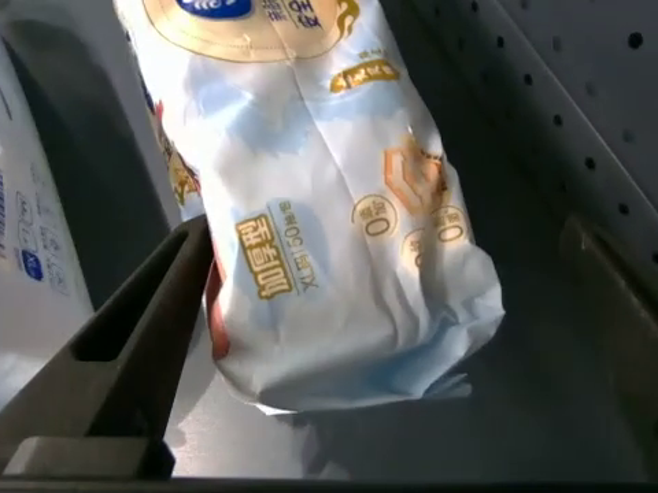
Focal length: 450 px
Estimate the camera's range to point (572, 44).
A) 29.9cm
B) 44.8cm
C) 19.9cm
C
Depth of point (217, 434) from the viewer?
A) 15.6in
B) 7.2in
B
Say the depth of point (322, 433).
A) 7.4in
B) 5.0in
A
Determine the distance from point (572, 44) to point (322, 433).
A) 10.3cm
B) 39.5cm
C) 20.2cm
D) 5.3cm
C
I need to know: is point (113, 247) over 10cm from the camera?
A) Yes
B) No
A
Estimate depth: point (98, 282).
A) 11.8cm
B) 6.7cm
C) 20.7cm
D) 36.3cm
C
